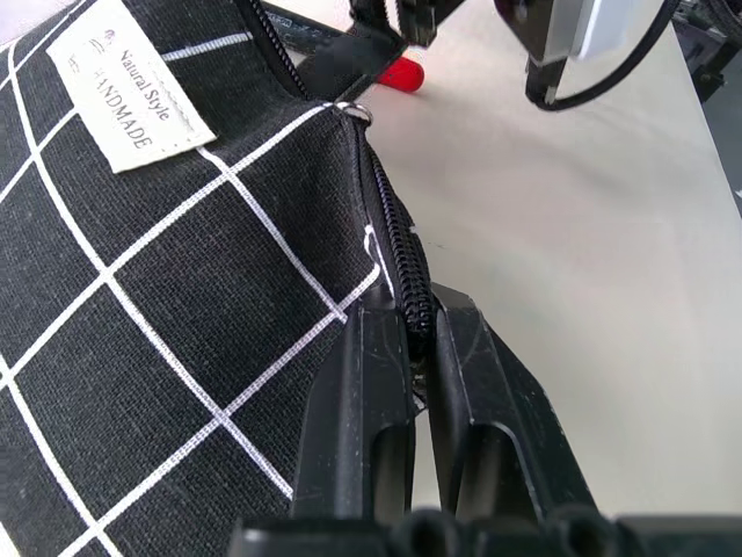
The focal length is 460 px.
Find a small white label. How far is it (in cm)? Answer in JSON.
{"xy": [132, 105], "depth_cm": 11.7}
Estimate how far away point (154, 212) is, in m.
0.108
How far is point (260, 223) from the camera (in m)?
0.108
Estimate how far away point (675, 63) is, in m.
0.380
